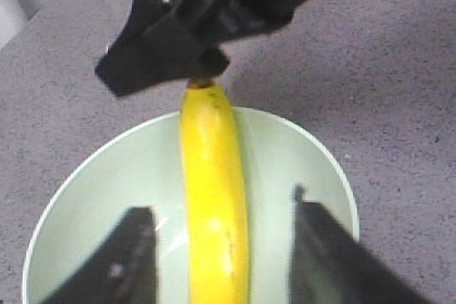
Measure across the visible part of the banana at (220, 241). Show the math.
True size ≈ 3.8 cm
Endpoints: (190, 243), (248, 240)
Size in the image = √((248 − 190)² + (243 − 240)²) = 58 px
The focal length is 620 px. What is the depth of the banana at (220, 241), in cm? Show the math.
Distance from the camera = focal length × true size ÷ size in the image = 620 × 3.8 ÷ 58 = 40.6 cm
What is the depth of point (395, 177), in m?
0.456
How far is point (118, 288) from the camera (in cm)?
8.0
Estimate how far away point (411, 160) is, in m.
0.464
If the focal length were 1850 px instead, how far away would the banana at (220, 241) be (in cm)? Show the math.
Distance from the camera = focal length × true size ÷ size in the image = 1850 × 3.8 ÷ 58 = 121.2 cm
